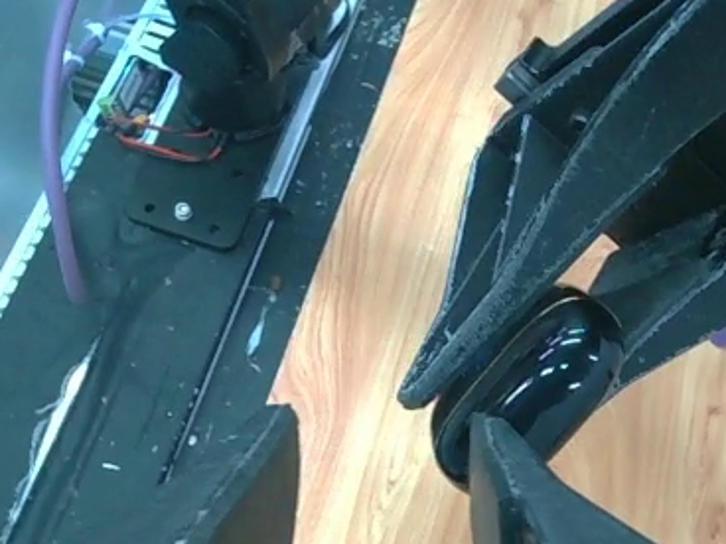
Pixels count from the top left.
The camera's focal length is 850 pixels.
At what distance from the camera does the point at [634, 71] appear? Give it in cm. Answer in JSON.

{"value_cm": 16.8}

what is distance of the point at [137, 351] to the camera
Give it in cm. Answer in JSON.

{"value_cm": 48.4}

Compared with the point at [577, 164], is the point at [249, 123] closer to the camera? Answer in JSON.

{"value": false}

Which is closer: the point at [409, 296], the point at [448, 389]? Answer in JSON.

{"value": "point at [448, 389]"}

